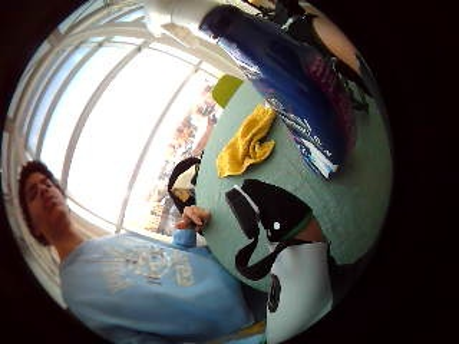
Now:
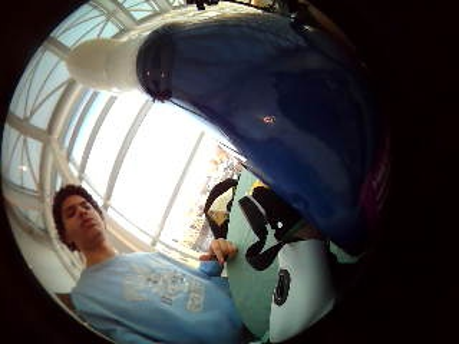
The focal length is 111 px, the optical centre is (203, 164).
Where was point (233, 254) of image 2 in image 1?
[207, 219]
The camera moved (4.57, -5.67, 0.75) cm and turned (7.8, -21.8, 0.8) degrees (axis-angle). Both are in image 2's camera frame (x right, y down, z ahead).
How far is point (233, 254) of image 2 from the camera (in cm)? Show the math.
Match in image 1: (207, 219)
Lens distortion: too large to triangulate
Depth ≈ 29.9 cm
